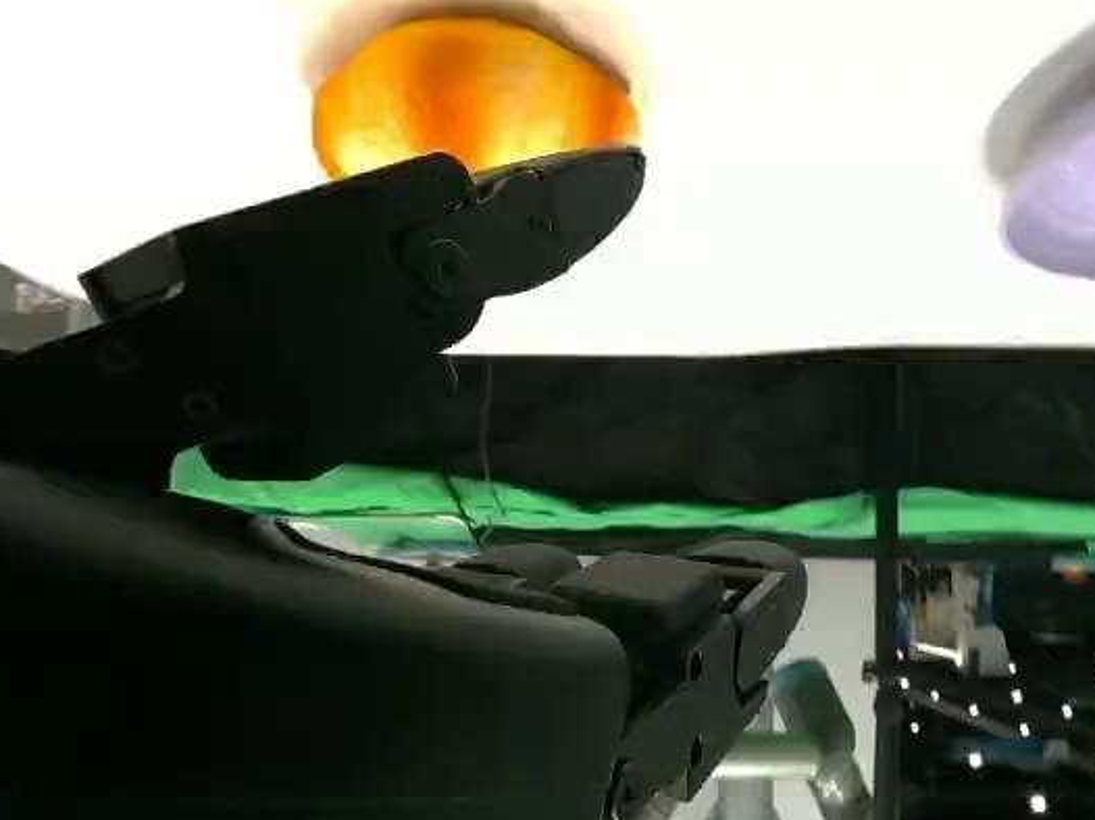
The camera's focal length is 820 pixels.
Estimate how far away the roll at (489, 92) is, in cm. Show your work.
Physical span ≈ 9.5 cm
Opposite edges: (313, 100), (627, 86)
Apparent span = √((627 − 313)² + (100 − 86)²) = 314 px
Distance = focal length × physical span ÷ apparent span = 820 × 9.5 ÷ 314 = 24.8 cm
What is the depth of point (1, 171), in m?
0.325
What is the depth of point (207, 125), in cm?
28.8
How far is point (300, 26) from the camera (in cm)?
23.3
